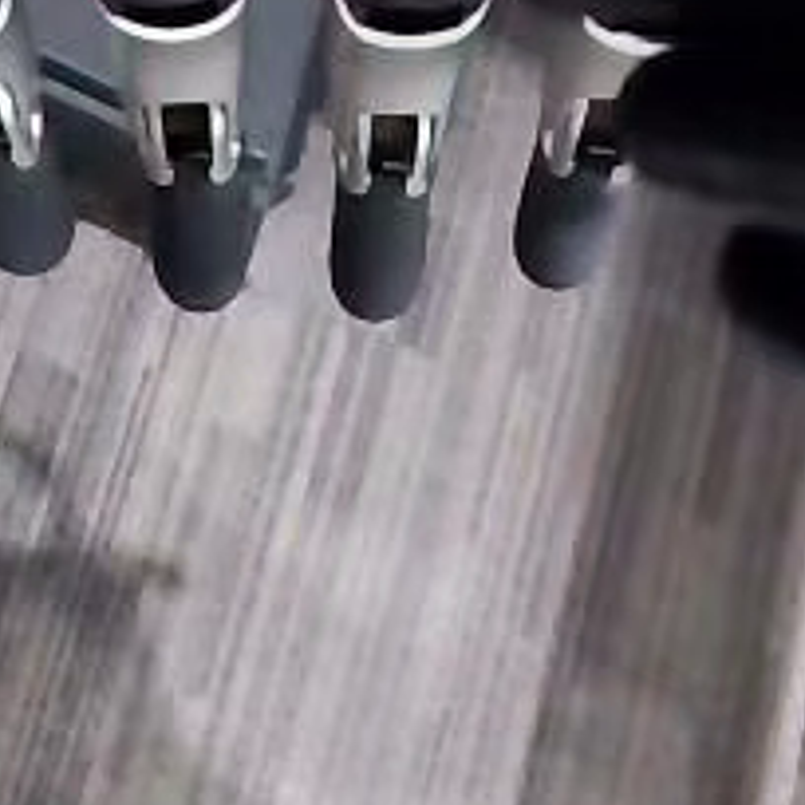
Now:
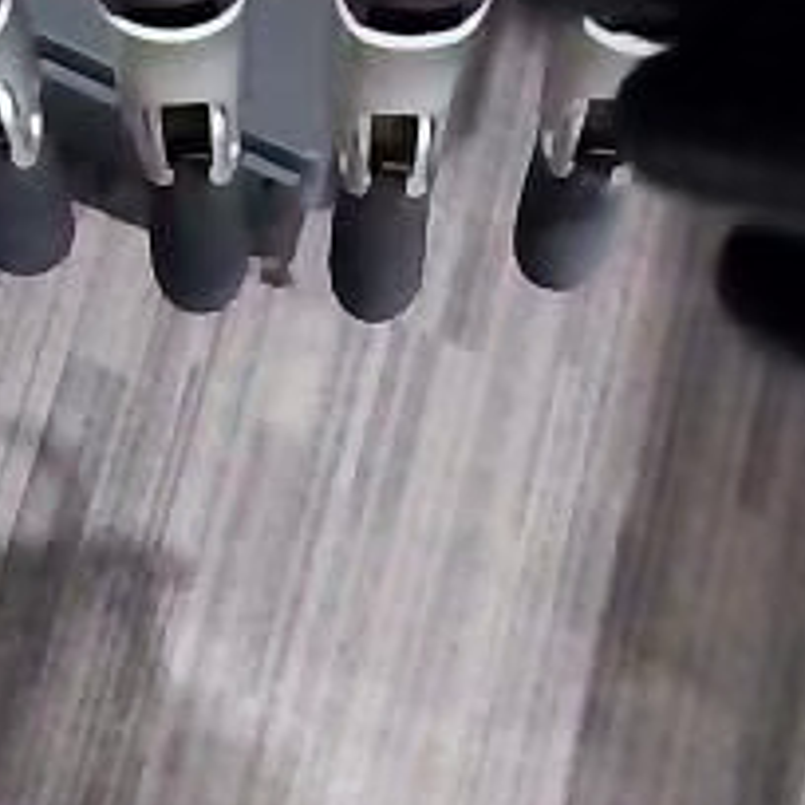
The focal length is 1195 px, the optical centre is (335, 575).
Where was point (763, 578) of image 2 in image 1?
[720, 587]
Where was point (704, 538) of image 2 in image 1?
[661, 547]
